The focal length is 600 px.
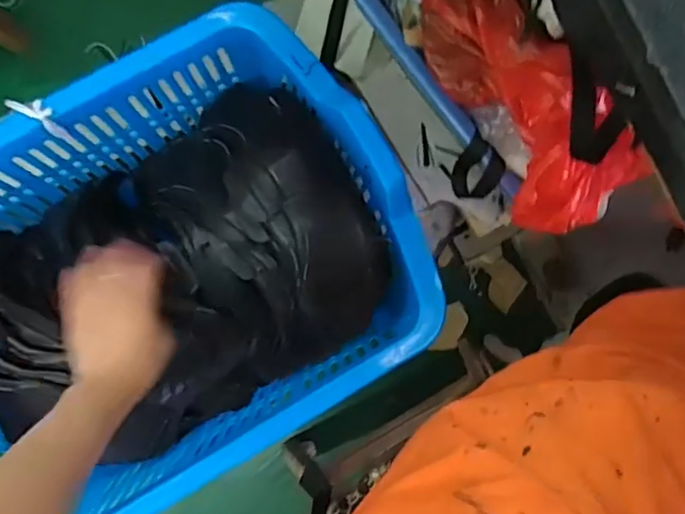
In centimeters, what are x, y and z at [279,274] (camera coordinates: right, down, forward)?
(-6.3, 1.9, 63.1)

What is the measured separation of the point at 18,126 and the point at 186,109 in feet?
0.548

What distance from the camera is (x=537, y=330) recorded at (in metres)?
0.972

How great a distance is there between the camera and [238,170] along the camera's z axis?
1.961 ft

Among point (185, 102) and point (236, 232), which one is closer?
point (236, 232)

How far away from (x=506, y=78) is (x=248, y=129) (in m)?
0.256

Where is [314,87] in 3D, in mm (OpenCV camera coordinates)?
(-25, -172, 622)

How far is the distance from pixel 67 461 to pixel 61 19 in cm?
82.6

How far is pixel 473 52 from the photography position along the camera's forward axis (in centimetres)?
53.8

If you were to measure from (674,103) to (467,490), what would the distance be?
25.4 centimetres

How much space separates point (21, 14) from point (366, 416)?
2.763 ft

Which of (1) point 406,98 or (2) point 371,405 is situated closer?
(1) point 406,98

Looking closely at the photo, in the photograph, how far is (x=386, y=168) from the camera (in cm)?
59.4

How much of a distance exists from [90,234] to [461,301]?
579 millimetres

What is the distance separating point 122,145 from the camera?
0.723 m

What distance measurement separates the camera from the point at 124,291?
0.539 m

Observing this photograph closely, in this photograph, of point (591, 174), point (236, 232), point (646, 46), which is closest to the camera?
point (646, 46)

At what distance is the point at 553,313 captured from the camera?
96.8cm

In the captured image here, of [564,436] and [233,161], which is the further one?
[233,161]

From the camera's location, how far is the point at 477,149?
624 mm

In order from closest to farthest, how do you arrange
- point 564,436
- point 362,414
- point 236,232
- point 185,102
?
1. point 564,436
2. point 236,232
3. point 185,102
4. point 362,414

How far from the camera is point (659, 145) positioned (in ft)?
0.980

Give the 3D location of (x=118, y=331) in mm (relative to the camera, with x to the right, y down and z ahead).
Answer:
(-183, 63, 513)
